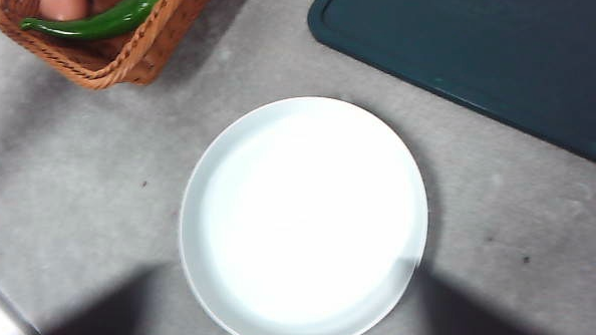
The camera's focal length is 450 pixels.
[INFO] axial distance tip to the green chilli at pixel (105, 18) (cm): 33.7
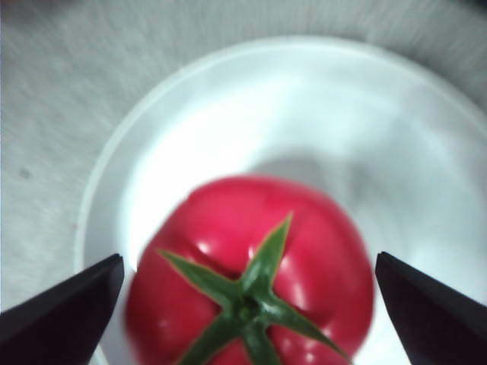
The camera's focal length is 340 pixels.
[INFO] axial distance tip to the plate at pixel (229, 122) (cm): 5.2
